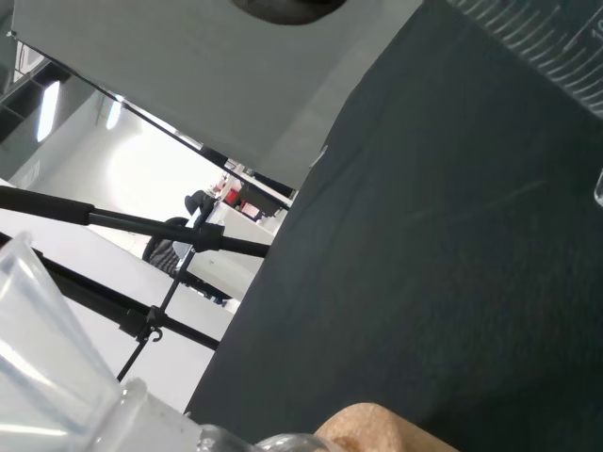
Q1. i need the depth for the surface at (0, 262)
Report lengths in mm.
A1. 128 mm from the camera.

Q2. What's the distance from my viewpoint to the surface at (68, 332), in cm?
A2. Roughly 13.6 cm from the viewpoint.

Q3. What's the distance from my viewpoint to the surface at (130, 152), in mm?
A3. Approximately 5214 mm.

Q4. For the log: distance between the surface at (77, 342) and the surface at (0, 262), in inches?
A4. 1.0 in

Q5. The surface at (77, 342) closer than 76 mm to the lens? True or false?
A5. false

